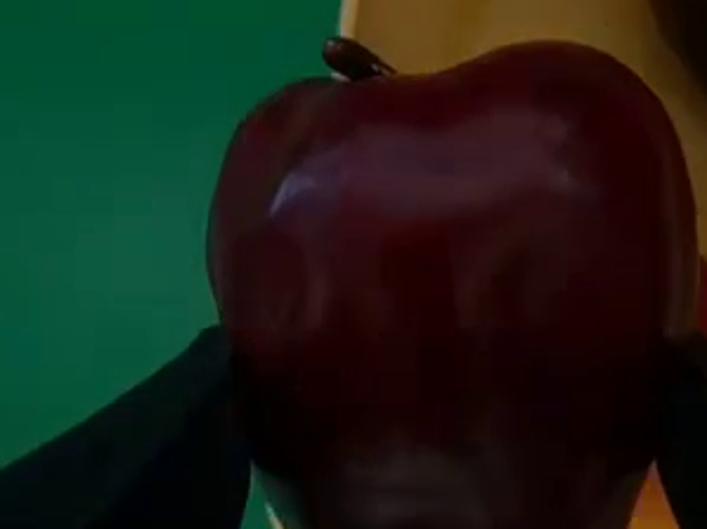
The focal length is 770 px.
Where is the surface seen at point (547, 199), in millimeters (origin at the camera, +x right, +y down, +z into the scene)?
(20, -7, 79)

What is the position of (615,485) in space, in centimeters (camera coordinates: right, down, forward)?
(3.3, 2.8, 9.6)

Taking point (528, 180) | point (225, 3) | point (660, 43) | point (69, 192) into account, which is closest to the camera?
point (528, 180)

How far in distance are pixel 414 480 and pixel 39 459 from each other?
41 mm

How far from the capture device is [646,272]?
0.085 metres

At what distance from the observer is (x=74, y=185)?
0.889 ft

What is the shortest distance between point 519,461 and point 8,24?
0.826 feet

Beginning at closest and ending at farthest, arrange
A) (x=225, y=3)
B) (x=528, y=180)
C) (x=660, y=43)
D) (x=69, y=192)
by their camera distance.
(x=528, y=180) → (x=660, y=43) → (x=225, y=3) → (x=69, y=192)

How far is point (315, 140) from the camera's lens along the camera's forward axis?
0.286ft

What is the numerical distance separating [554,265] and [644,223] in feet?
0.041

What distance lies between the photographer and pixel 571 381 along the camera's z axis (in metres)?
0.085

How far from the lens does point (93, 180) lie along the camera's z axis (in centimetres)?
26.8

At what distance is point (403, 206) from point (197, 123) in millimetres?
186

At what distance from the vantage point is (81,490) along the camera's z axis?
0.208ft

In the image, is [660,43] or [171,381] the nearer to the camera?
[171,381]

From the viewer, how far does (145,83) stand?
0.256m

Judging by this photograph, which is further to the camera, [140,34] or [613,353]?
[140,34]

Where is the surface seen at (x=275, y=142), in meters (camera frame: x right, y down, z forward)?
(-0.009, -0.015, 0.092)

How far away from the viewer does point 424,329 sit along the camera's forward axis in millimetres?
81

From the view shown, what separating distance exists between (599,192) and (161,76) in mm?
202

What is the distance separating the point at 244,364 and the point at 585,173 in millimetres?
46

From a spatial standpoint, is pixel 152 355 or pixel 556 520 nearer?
pixel 556 520

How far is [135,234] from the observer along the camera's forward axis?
26.7 centimetres
